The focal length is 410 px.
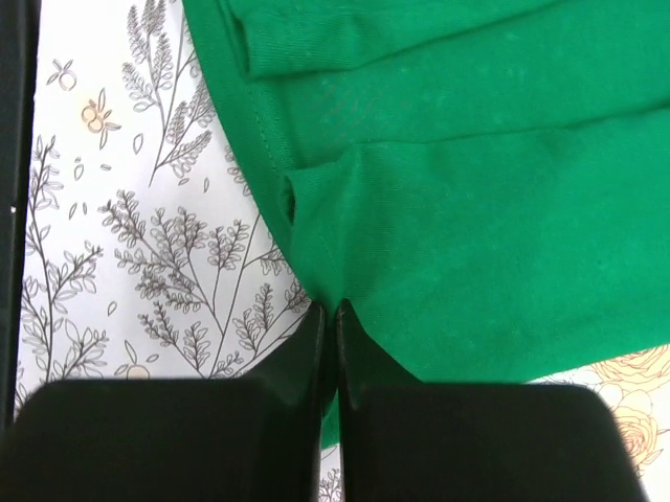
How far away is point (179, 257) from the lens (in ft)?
0.490

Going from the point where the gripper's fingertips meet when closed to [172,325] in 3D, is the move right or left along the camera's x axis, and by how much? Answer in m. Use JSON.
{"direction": "left", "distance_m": 0.060}

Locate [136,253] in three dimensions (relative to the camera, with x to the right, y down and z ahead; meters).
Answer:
(-0.072, -0.001, 0.149)

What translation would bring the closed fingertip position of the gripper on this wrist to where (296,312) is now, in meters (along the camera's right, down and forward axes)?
(-0.013, 0.002, 0.004)

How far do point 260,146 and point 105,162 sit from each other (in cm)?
5.6

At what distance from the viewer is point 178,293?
0.151 m

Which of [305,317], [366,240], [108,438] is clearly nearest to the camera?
[108,438]

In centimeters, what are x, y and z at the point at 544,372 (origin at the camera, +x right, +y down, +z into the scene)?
(8.0, 4.5, 15.5)

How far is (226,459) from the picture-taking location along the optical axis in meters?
0.030

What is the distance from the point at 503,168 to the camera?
5.63 inches

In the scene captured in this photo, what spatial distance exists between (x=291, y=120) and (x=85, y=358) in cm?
11.7

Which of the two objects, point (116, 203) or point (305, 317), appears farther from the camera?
point (116, 203)

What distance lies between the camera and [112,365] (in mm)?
155

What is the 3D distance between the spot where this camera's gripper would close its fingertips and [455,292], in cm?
4.6

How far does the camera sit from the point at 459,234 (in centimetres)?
14.6

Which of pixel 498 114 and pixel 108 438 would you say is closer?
pixel 108 438

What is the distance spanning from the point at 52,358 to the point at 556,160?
198 millimetres

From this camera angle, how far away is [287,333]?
0.507 ft

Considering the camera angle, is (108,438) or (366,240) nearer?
(108,438)

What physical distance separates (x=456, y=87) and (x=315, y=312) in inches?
3.58

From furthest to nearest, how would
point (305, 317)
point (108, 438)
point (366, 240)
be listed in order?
1. point (366, 240)
2. point (305, 317)
3. point (108, 438)

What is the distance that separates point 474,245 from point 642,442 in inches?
4.39

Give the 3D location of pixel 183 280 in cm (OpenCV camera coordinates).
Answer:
(-5.6, 0.9, 15.1)

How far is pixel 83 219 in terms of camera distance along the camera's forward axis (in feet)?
0.480

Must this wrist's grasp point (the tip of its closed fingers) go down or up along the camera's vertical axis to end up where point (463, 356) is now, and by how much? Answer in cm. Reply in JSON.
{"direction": "down", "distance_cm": 1.8}

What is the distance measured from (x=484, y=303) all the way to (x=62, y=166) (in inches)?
6.25

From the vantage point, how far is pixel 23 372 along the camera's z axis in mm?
154
